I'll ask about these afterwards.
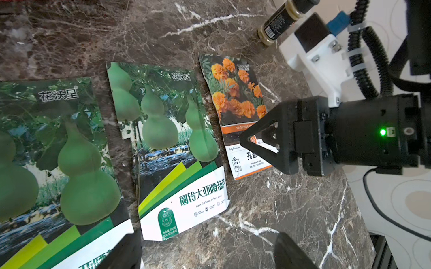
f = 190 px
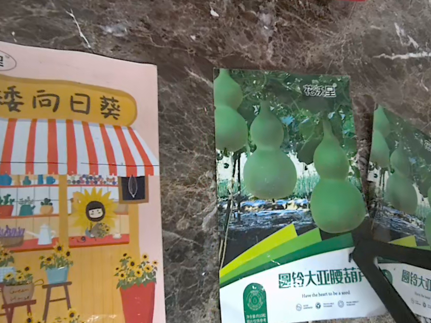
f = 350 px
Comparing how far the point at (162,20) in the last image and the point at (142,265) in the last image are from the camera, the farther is the point at (162,20) in the last image.
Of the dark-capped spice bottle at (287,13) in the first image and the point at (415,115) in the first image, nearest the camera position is the point at (415,115) in the first image.
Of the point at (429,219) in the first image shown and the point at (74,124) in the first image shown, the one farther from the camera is the point at (429,219) in the first image shown.
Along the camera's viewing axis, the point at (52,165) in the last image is 8 inches out.
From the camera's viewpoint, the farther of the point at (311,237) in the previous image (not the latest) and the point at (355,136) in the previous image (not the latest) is the point at (311,237) in the previous image (not the latest).
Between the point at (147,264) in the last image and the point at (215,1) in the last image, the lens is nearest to the point at (147,264) in the last image.
